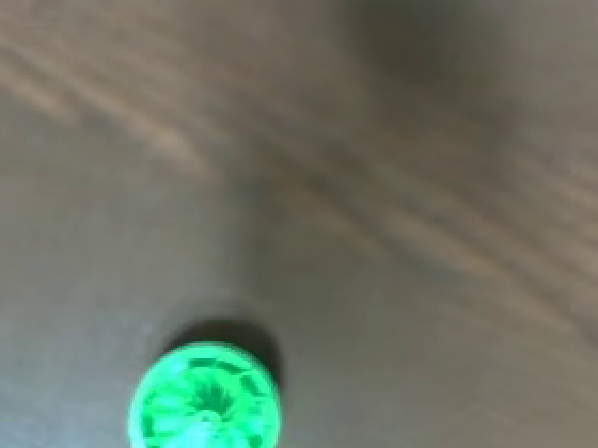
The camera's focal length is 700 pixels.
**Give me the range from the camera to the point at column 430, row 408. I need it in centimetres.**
27.2 centimetres

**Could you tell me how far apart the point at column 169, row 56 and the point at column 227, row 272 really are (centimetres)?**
8.9 centimetres

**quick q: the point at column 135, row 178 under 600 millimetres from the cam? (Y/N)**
Y

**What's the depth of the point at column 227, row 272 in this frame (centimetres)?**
27.0 centimetres

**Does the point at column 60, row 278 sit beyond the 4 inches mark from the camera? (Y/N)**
Y

